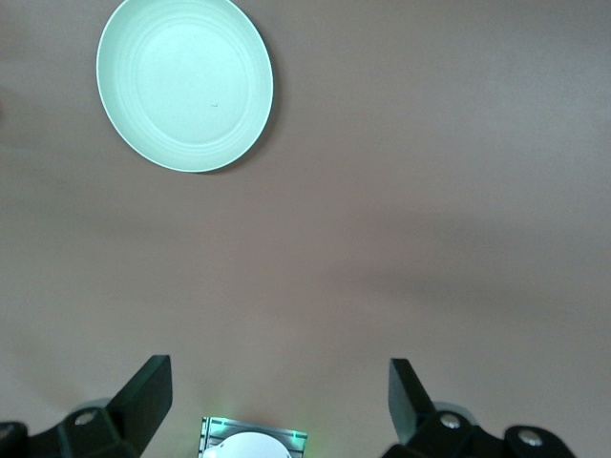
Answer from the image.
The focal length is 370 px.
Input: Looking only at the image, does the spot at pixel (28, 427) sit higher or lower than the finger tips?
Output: Lower
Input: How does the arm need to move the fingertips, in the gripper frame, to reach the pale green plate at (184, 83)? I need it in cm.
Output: Left: 15.0 centimeters, up: 21.6 centimeters, forward: 35.3 centimeters
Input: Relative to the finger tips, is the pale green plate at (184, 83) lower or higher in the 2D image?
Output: Higher
